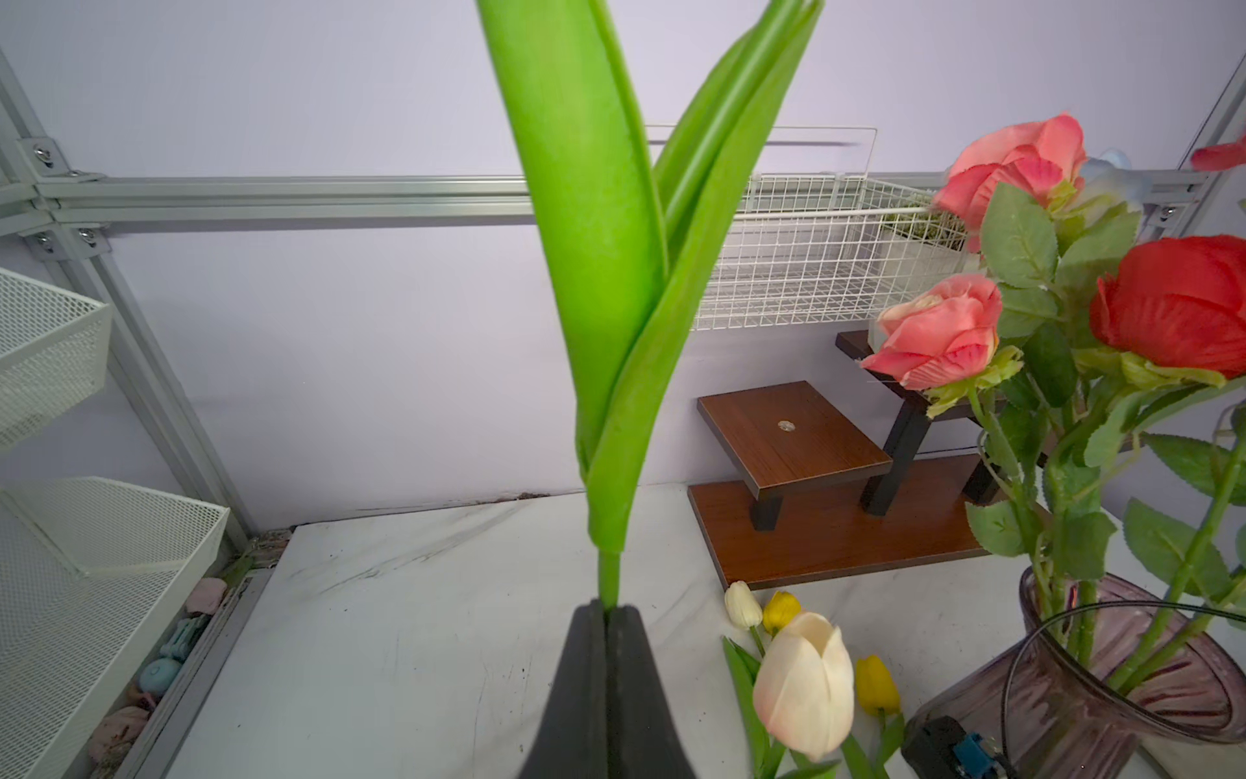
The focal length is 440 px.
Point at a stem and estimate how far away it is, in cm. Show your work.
Position in the image: (607, 558)
Opposite edges: (607, 613), (609, 552)
Span in pixels = sqrt((609 - 607)^2 + (613 - 552)^2) = 61 px
Physical span: about 1.2 cm
Depth = focal length * physical span / span in pixels = 440 * 1.2 / 61 = 8.7 cm
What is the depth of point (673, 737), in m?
0.06
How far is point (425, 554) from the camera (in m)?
0.55
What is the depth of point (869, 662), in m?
0.42
